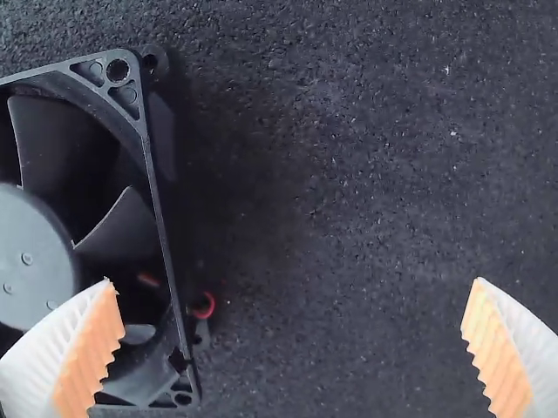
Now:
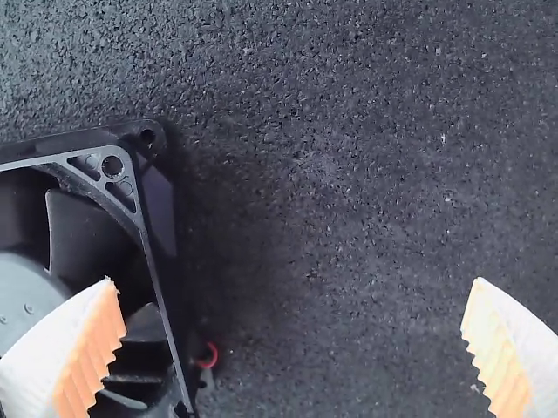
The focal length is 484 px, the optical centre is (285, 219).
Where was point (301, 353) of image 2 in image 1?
[303, 303]
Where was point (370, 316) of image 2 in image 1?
[376, 260]
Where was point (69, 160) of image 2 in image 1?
[71, 67]
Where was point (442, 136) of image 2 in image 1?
[446, 68]
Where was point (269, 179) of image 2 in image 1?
[273, 107]
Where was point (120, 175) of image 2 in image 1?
[125, 79]
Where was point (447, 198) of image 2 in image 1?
[453, 133]
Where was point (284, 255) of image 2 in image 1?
[287, 189]
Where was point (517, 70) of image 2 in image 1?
[515, 10]
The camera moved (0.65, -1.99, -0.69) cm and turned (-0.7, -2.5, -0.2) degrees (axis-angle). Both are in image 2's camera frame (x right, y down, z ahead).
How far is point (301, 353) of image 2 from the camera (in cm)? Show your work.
Same point in image 1: (303, 303)
Lens distortion: too large to triangulate
Estimated depth ≈ 15.1 cm
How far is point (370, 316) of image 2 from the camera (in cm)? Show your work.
Same point in image 1: (376, 260)
Lens distortion: small
With the camera's turn undone = (376, 260) rotated by (0.7, 2.5, 0.2) degrees = (398, 255)
Parallax in y = 255 - 316 = -61 px
Pixels from centre = 255 - 219 = 36 px
Depth = (focal length · move down - pixels from centre · move ahead) / parallax = (484 · (-1.99) - 36 · (-0.69)) / (-61) = (-963.16 - (-24.84)) / (-61) = -938.32 / (-61) = 15.4 cm
